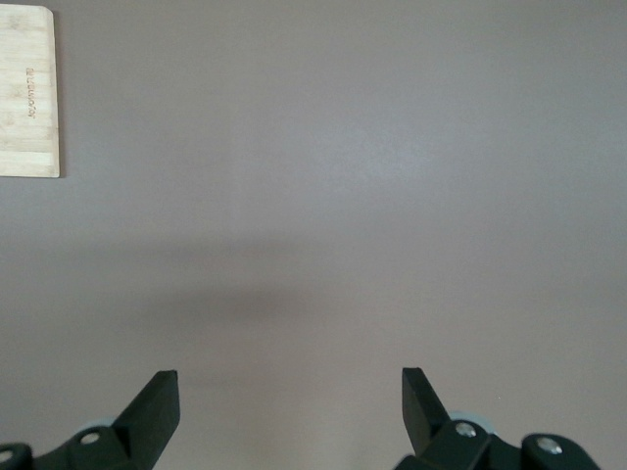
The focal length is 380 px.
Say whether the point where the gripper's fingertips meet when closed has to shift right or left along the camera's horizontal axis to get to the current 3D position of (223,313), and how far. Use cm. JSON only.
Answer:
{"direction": "left", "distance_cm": 13.4}

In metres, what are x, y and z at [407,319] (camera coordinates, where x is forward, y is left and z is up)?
(0.598, -0.144, -0.131)

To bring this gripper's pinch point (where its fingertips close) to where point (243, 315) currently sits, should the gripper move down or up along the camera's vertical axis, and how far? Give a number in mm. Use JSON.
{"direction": "down", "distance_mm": 65}

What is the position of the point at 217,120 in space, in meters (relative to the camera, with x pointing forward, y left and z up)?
(0.567, 0.148, 0.173)

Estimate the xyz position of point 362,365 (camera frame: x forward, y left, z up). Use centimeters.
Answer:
(60.5, -7.5, -20.7)

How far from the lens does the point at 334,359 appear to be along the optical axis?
23.75 inches

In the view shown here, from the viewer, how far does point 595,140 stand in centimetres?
57.3

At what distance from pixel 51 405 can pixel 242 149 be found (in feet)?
1.682

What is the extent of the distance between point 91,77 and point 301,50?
31.5cm

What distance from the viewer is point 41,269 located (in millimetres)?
584

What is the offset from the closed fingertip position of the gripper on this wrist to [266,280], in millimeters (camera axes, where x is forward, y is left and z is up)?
(426, 65, -9)

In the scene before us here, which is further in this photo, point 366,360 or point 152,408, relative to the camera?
point 366,360

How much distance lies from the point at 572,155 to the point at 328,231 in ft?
1.286

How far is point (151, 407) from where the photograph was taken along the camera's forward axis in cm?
12.5

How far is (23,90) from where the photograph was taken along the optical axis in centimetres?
55.0

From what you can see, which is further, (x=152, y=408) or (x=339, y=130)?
(x=339, y=130)

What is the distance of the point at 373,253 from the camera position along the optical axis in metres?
0.588

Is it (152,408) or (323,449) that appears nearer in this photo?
(152,408)

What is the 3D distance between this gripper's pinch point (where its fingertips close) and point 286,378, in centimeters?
47.4

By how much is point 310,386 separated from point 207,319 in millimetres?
196

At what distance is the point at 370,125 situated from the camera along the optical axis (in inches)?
22.41

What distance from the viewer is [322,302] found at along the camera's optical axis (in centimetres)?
59.4

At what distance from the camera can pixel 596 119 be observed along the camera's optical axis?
571mm

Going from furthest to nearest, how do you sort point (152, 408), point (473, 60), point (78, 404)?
point (78, 404) → point (473, 60) → point (152, 408)

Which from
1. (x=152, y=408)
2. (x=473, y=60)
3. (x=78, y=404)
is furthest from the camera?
(x=78, y=404)

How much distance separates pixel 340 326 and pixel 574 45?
1.810 ft

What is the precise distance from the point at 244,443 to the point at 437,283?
0.406 metres
